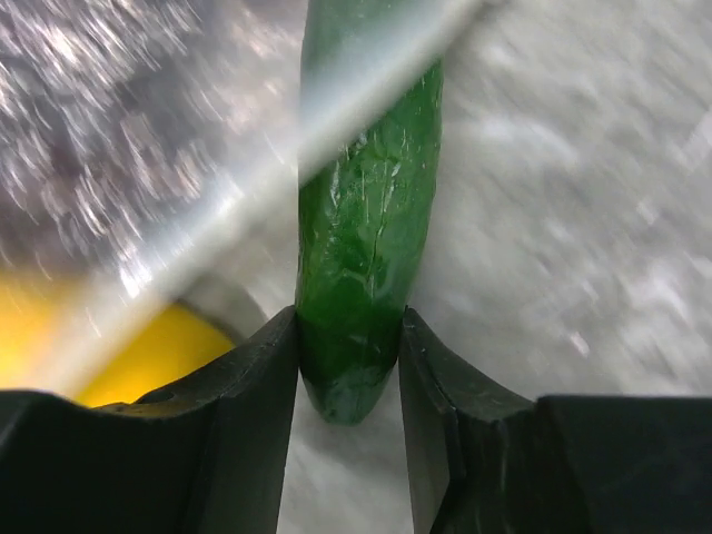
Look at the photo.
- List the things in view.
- A dark green cucumber-like object, part of a rounded yellow object, a blurry whitish strip, some shiny clear or silvery material, a grey surface and two black gripper fingers.
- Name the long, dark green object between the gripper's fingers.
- It looks like a cucumber.
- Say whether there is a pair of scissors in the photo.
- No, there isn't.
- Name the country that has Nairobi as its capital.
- Nairobi is the capital of Kenya.
- I'd like the distance from the camera to the point at <338, 87>. Round it.
- 11 centimeters.
- Which sits in front relative to the camera, the point at <425, 101> or the point at <295, 50>?
- The point at <425, 101>.
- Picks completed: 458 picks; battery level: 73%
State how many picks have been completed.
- 458 picks have been completed.
- Say the depth of the spot located at <135, 356>. Round it.
- 12 centimeters.
